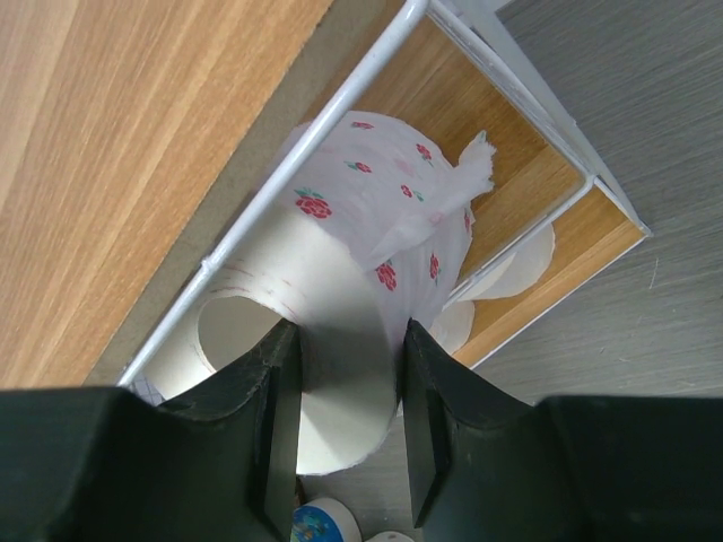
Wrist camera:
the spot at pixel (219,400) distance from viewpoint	7 centimetres.
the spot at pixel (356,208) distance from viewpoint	13 centimetres.
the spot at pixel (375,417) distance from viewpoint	14 centimetres.
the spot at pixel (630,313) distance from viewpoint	40 centimetres.
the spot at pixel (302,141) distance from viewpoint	8 centimetres.
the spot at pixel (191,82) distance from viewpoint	9 centimetres.
